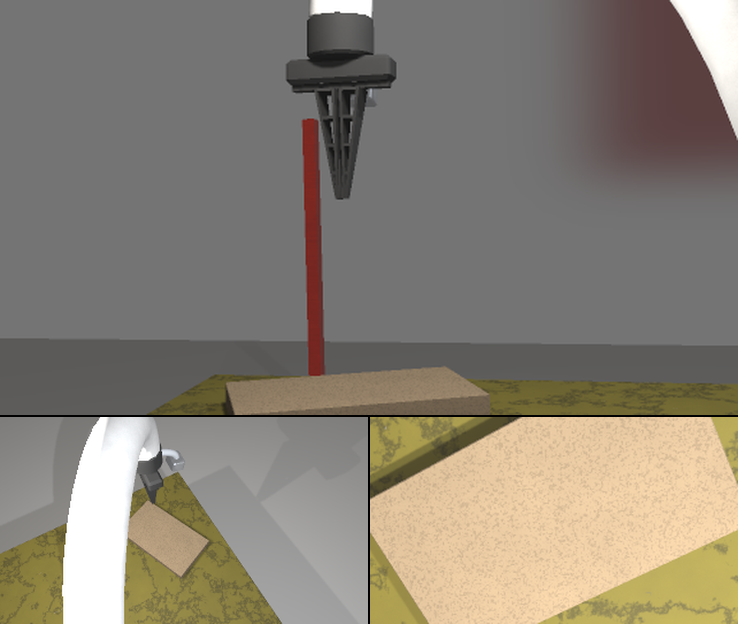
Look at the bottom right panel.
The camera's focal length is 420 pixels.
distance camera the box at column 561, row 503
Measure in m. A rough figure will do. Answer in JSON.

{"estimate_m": 0.29}

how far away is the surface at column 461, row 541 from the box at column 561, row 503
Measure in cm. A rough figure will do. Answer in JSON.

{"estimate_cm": 8}

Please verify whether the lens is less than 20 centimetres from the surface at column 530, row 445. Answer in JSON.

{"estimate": false}

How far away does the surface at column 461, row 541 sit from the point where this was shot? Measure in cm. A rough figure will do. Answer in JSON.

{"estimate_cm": 30}

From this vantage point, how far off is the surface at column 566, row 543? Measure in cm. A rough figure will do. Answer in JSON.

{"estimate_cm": 30}

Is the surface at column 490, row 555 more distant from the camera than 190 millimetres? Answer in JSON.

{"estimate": true}

